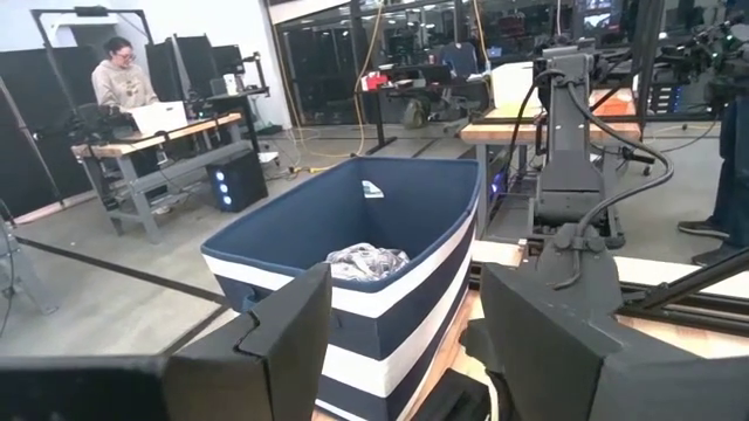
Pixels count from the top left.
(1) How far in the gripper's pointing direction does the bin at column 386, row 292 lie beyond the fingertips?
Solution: 228 millimeters
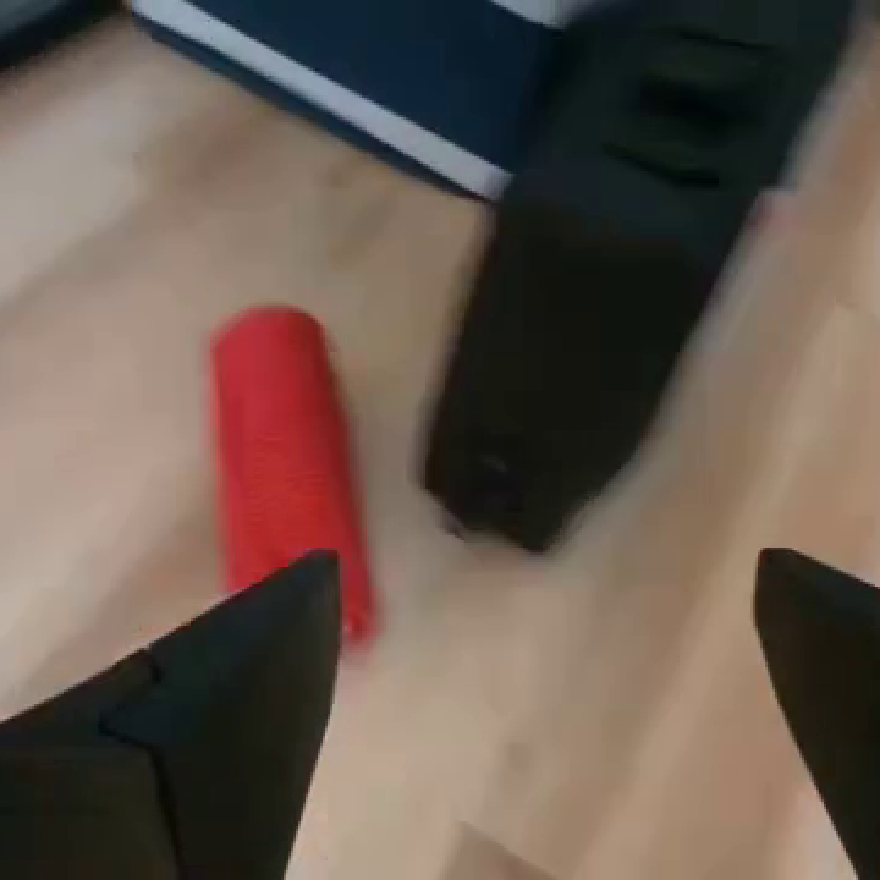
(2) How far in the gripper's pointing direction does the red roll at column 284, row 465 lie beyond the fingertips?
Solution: 111 millimeters
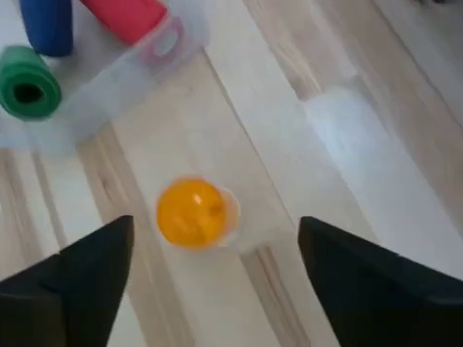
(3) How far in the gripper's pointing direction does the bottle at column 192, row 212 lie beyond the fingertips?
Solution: 40 millimeters
